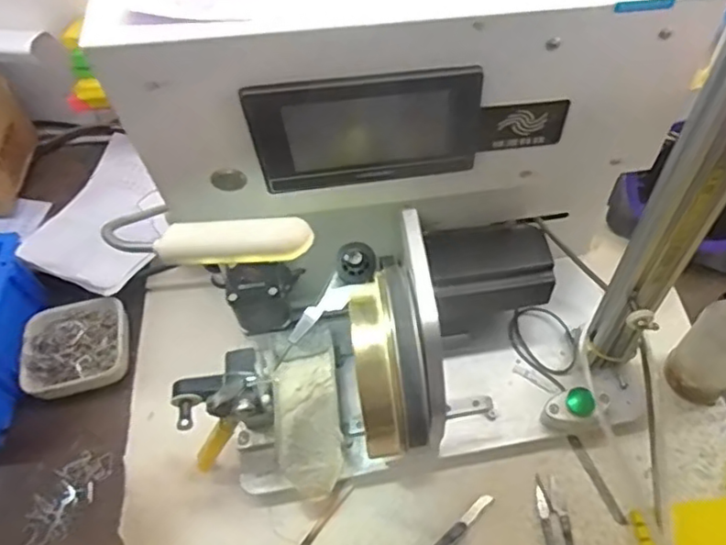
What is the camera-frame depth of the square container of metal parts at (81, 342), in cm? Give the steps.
Opposite edges: (20, 348), (130, 348)
Physical span parallel to the image plane ≈ 9.9 cm
Apparent span = 130 − 20 = 110 px
Focal length ≈ 610 px
Depth = focal length × physical span / apparent span = 610 × 9.9 / 110 = 54.9 cm
